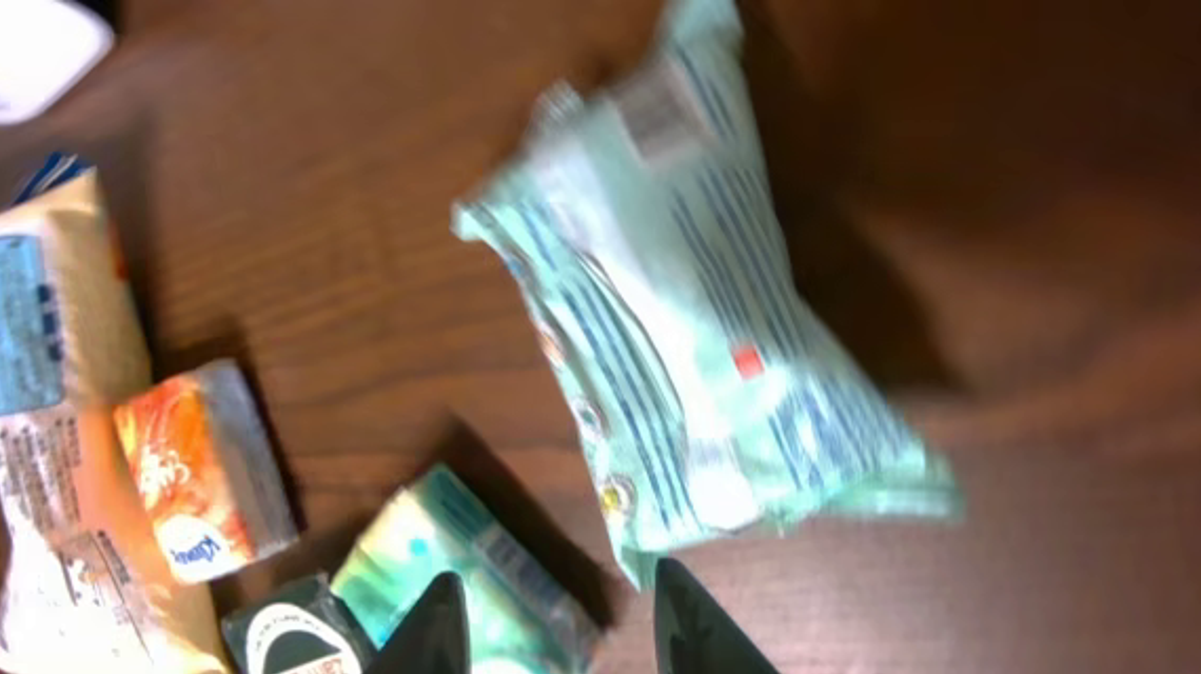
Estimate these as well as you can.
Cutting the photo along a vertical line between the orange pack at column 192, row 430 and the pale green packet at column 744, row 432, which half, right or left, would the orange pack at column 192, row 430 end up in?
left
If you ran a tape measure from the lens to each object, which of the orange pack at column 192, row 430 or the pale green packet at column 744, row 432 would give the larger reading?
the orange pack
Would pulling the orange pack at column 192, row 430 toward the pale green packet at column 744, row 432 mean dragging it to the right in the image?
yes
